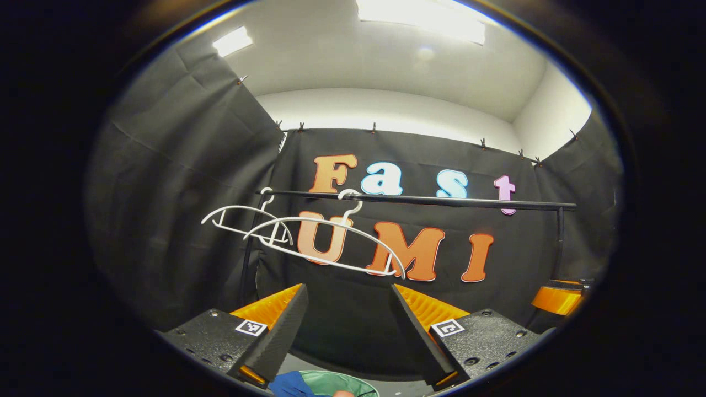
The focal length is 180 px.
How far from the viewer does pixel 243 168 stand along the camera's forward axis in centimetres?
82.5

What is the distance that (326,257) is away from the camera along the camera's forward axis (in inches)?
32.20

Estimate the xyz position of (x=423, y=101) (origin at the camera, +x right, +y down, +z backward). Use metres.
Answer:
(0.820, -1.302, -1.600)

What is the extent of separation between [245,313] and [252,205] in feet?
3.207

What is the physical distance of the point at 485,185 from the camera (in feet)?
2.439

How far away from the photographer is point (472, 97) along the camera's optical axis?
4.760ft

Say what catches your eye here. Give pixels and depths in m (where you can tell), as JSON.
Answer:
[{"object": "black rail", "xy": [441, 200], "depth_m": 0.293}, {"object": "blue garment", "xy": [287, 385]}, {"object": "round green hamper", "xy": [342, 381]}]

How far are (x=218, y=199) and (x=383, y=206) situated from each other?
0.806 meters

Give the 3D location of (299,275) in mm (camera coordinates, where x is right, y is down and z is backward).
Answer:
(-285, 448, -838)

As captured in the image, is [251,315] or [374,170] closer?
[251,315]

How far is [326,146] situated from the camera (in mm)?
1036

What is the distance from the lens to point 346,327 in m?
0.691

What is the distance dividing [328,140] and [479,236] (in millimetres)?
1059

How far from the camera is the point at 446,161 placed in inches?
33.04

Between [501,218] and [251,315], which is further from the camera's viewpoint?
[501,218]

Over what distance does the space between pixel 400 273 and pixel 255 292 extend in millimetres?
906

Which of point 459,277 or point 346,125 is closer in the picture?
point 459,277

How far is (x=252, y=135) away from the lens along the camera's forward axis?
84.8cm
